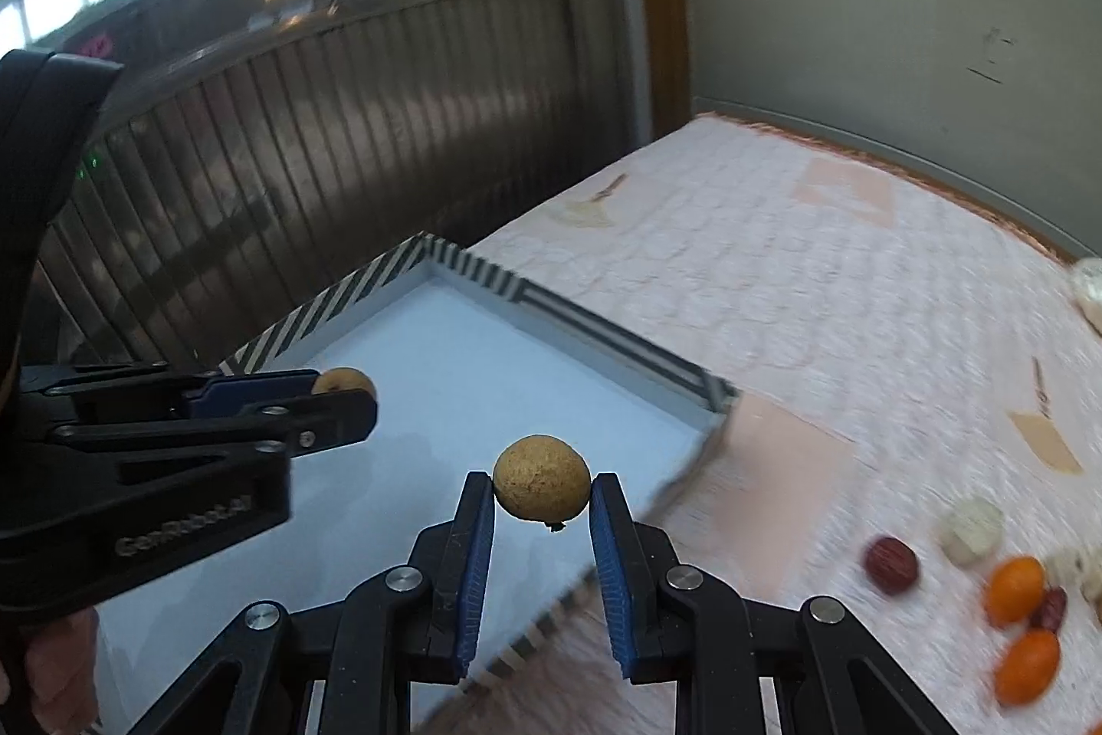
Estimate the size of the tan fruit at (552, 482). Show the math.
Physical size ≈ 2.4 cm
Opposite edges: (495, 464), (589, 495)
Size in the image = √((589 − 495)² + (495 − 464)²) = 99 px
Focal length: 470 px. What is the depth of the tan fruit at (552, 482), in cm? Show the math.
Distance = focal length × physical size ÷ size in the image = 470 × 2.4 ÷ 99 = 11.4 cm
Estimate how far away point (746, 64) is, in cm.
55.3
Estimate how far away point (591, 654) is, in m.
0.14
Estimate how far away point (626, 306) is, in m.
0.27
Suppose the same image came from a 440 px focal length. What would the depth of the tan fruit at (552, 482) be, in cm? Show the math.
Distance = focal length × physical size ÷ size in the image = 440 × 2.4 ÷ 99 = 10.7 cm
